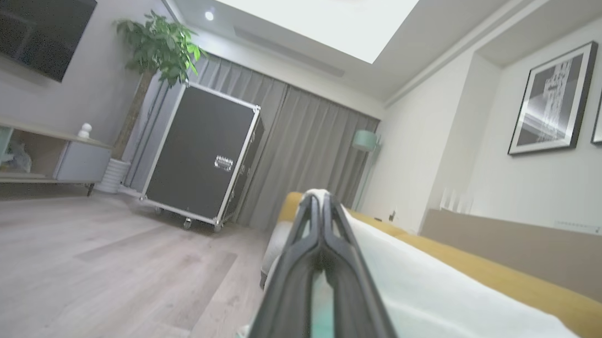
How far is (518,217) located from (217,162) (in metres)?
2.316

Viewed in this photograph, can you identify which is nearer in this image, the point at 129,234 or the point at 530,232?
the point at 530,232

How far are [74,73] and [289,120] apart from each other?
227.2 centimetres

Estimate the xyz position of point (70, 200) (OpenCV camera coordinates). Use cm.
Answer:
(-183.4, 25.5, 219.2)

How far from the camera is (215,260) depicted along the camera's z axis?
1971mm

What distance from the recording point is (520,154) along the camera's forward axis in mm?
1542

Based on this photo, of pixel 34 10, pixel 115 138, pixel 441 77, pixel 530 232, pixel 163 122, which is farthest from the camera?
pixel 163 122

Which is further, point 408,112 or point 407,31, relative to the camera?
point 408,112

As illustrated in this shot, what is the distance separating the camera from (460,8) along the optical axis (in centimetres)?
203.2

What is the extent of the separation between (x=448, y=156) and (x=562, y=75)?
2.614 feet

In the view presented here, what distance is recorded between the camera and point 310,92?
12.452 feet

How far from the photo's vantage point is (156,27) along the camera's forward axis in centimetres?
288.1

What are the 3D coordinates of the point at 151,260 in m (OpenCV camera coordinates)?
(-0.891, 0.547, 1.624)

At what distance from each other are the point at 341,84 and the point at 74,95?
9.738ft

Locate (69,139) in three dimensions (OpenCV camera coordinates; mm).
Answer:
(-1708, -215, 2046)

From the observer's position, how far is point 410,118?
2.822 m

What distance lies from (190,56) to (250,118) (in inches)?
50.33

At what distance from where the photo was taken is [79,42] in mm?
2289

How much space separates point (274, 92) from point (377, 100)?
147.8 centimetres

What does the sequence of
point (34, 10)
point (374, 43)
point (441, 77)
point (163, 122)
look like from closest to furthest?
point (34, 10) → point (441, 77) → point (374, 43) → point (163, 122)

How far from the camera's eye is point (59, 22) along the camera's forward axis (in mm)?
1962

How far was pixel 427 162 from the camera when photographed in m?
2.090

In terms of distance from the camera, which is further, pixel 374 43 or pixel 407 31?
pixel 374 43
